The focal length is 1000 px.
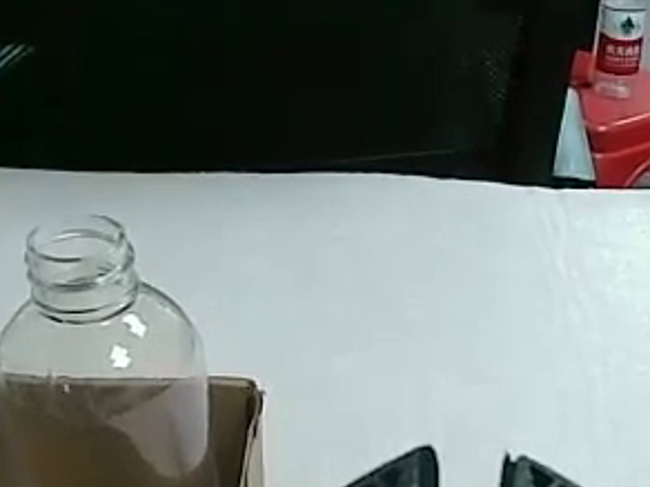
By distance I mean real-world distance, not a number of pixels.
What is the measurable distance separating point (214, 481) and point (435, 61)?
45.4cm

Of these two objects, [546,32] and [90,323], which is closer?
[90,323]

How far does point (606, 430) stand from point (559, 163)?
497 mm

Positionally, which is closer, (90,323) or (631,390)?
(90,323)

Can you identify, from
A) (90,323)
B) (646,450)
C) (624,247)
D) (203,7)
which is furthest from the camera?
(203,7)

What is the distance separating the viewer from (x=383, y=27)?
639mm

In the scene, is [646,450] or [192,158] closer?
[646,450]

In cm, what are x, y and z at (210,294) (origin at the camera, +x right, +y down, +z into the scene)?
(-4.3, 2.0, 39.7)

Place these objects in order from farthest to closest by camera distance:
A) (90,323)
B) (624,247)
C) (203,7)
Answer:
(203,7) > (624,247) > (90,323)

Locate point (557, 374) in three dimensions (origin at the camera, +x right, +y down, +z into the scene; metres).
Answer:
(0.085, 0.048, 0.359)

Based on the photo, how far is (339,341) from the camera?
0.38 m

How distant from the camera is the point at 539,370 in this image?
0.36 metres

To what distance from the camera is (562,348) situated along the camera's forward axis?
0.37 m

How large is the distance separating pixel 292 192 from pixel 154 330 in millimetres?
252

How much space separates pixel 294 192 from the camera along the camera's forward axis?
46.6cm

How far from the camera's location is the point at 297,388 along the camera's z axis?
351 mm

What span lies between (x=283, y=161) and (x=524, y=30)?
0.18 meters

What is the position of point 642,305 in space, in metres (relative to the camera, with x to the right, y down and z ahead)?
(0.129, 0.025, 0.398)

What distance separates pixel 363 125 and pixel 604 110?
1004mm

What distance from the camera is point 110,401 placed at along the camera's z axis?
21.4cm

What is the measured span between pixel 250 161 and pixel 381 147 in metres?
0.09

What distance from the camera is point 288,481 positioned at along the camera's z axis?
1.020 ft

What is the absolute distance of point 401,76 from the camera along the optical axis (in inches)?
26.21
